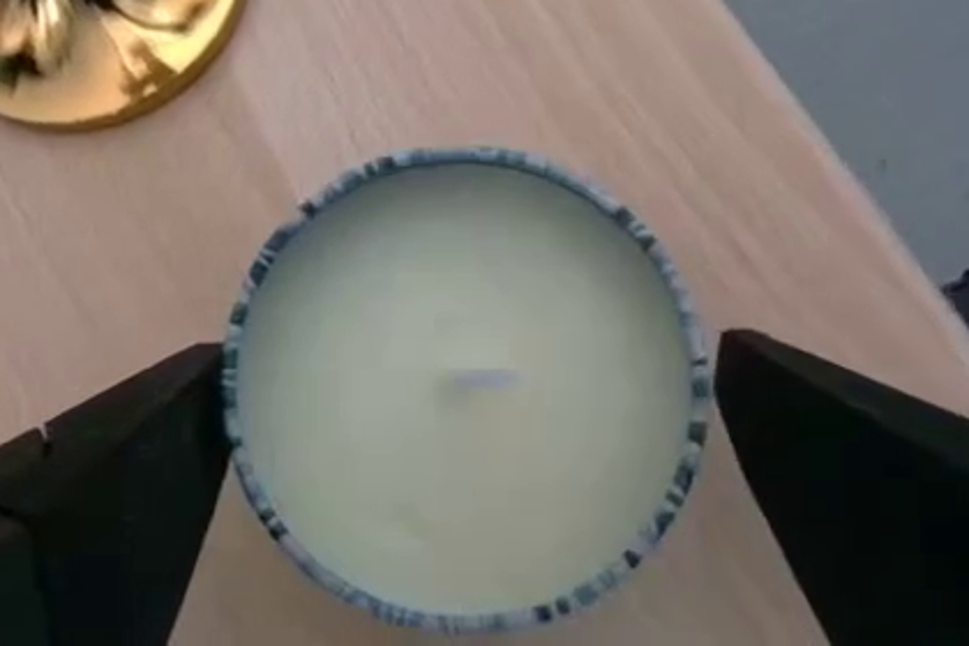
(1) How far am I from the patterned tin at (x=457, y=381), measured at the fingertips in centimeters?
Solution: 1.7 cm
